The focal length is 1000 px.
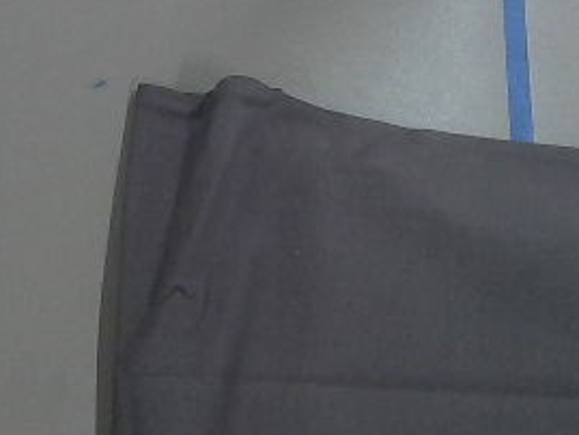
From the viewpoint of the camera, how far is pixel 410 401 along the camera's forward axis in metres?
0.36

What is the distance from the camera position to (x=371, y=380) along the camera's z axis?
35.6cm

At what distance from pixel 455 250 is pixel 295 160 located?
0.228 ft

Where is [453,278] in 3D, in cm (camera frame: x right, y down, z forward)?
(6.0, 2.3, 38.0)

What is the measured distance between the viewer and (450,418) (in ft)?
1.18

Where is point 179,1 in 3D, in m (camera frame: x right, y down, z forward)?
(-0.042, -0.084, 0.385)

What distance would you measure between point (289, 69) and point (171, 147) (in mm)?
60

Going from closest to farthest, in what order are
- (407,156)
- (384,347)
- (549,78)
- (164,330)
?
(164,330), (384,347), (407,156), (549,78)

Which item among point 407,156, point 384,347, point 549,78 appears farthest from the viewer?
point 549,78

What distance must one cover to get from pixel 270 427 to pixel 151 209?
86 millimetres

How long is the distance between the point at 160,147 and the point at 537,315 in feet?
0.51

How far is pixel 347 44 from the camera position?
15.80 inches

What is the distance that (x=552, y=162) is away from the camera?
1.352 feet

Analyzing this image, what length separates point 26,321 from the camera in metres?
0.33

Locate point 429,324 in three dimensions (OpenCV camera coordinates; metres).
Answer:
(0.051, 0.039, 0.371)

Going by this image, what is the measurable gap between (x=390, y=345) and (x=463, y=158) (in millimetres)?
85

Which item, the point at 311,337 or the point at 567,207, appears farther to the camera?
the point at 567,207

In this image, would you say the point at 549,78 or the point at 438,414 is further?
the point at 549,78

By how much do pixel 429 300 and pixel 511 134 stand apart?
8.2 cm

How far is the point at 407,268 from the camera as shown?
1.234 feet

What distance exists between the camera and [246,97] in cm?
37.2

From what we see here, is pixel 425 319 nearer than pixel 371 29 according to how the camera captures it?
Yes

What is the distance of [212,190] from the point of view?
1.173 ft
